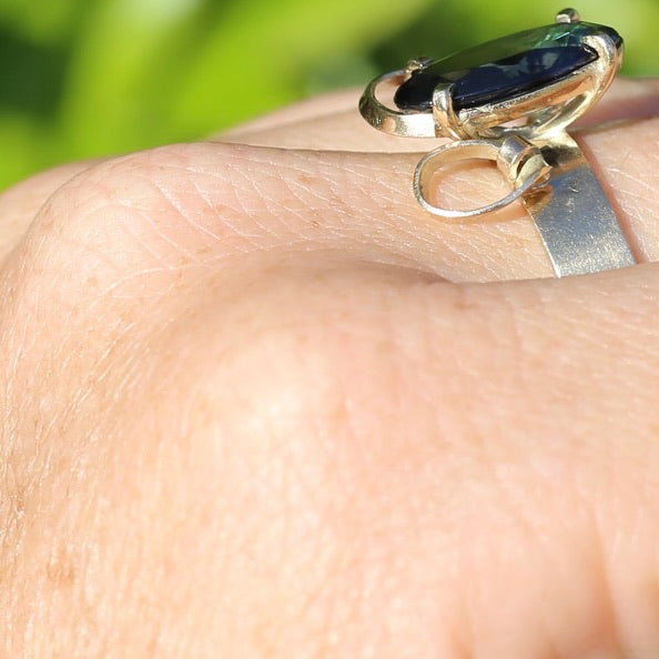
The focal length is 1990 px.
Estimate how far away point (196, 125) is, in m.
0.18
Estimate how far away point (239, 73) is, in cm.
17.7
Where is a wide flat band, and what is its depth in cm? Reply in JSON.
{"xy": [576, 213], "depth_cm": 11.7}
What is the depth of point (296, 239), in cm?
11.4
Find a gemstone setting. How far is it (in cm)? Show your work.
Position in the image: (504, 67)
Endpoints: (393, 100), (619, 36)
Size in pixels = sqrt((619 - 393)^2 + (100 - 36)^2) = 235 px
Actual size ≈ 1.4 cm
Distance = focal length * actual size / size in pixels = 1990 * 1.4 / 235 = 11.9 cm
